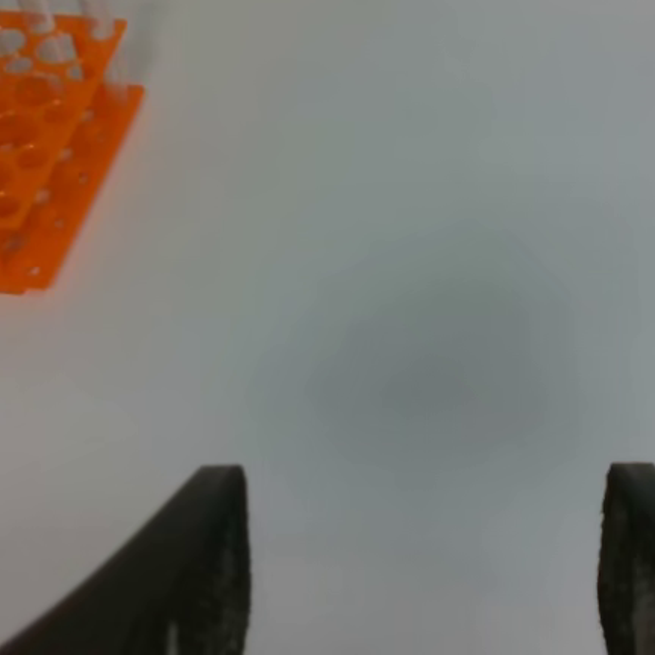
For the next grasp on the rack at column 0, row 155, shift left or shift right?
Left

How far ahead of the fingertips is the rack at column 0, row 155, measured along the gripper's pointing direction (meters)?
About 0.340 m

